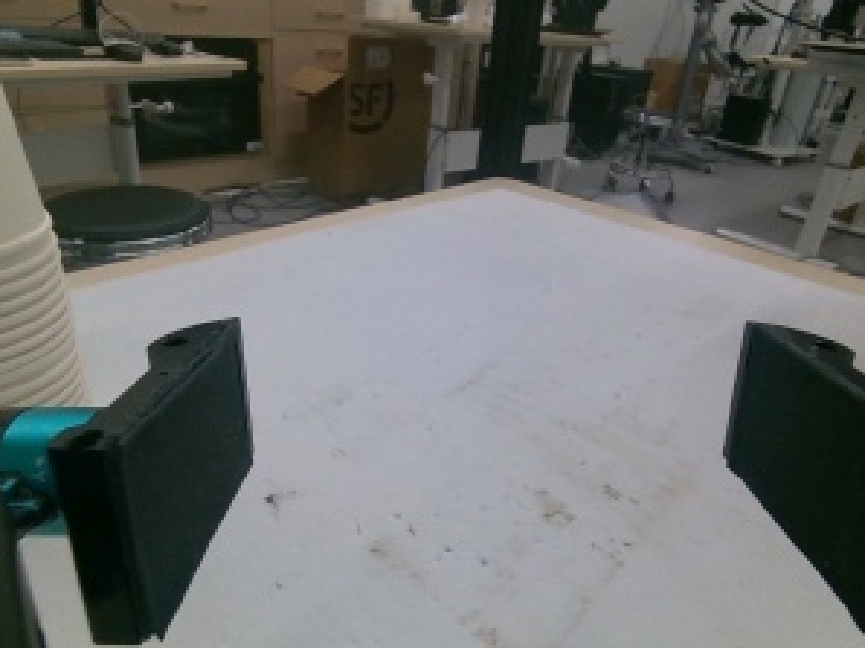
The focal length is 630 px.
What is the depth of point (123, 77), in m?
1.342
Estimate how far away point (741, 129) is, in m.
4.631
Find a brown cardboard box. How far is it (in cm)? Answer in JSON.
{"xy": [370, 100], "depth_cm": 257.8}
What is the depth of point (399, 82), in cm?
262.8
